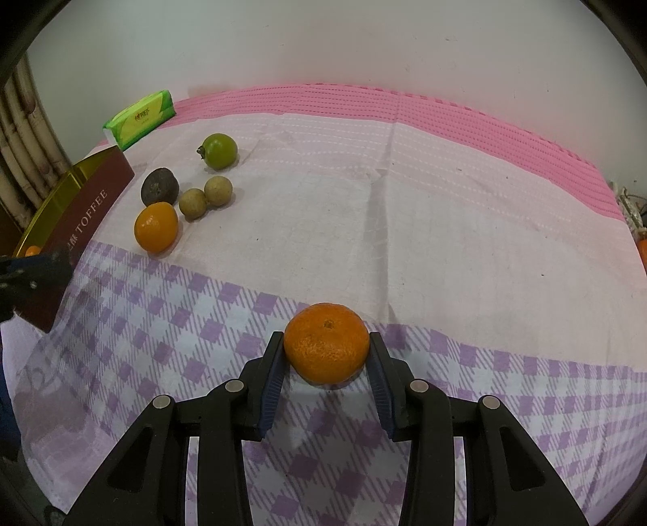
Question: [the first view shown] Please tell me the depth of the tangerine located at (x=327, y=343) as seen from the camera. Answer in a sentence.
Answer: Relative to the camera, the tangerine located at (x=327, y=343) sits at a depth of 4 in.

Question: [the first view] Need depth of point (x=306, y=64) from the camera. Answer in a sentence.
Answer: The estimated depth of point (x=306, y=64) from the camera is 13 in.

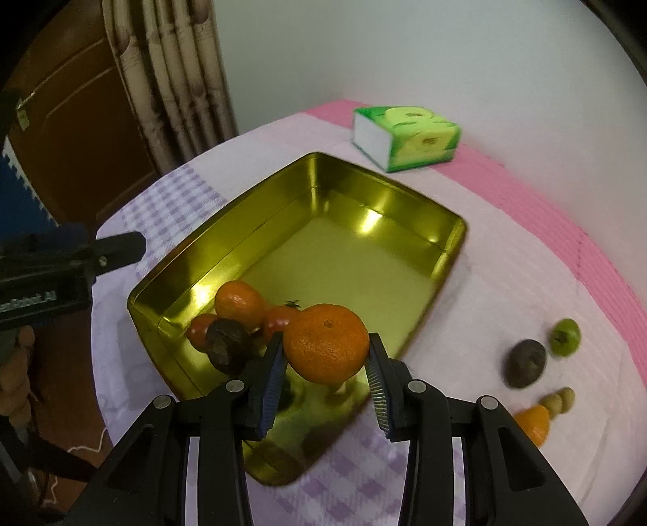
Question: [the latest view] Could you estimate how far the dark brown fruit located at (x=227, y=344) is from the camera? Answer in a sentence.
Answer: The dark brown fruit located at (x=227, y=344) has a depth from the camera of 5 in.

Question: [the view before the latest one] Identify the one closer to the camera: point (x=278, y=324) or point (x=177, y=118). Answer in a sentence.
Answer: Comparing point (x=278, y=324) with point (x=177, y=118), the nearer to the camera is point (x=278, y=324).

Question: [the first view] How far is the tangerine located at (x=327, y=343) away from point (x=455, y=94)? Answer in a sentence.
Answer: The 3D distance between the tangerine located at (x=327, y=343) and point (x=455, y=94) comes to 17 in.

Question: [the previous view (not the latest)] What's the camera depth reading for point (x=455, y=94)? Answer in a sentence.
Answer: Point (x=455, y=94) sits 12 in from the camera.

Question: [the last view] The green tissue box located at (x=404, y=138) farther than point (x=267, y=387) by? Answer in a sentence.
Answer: The front-to-back separation from point (x=267, y=387) back to the green tissue box located at (x=404, y=138) is 7 in.

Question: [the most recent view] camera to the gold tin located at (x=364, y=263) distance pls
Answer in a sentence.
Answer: The distance between the lens and the gold tin located at (x=364, y=263) is 9 in.

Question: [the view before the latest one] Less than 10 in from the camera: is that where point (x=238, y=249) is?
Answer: Yes.

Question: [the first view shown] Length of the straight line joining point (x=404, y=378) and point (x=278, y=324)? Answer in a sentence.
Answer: The segment joining point (x=404, y=378) and point (x=278, y=324) has a length of 3 in.

